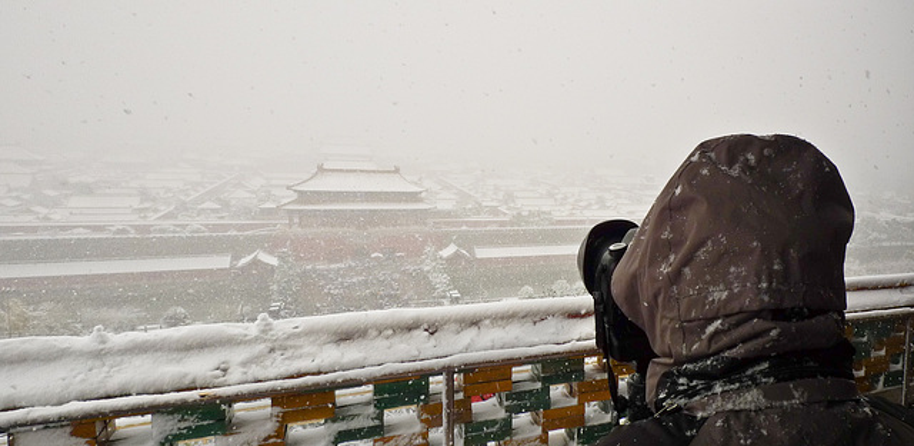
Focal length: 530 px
The railing post located at (907, 360) is how far from the camera? Roughly 1.42 m.
Point (910, 320) is how far from the camera? Roughly 1.43 m.
Find the distance between point (140, 363) and the camera. Roughly 1.15 m.
What's the distance between point (910, 320) and the railing post located at (907, 360)? Roughly 0.11 m.
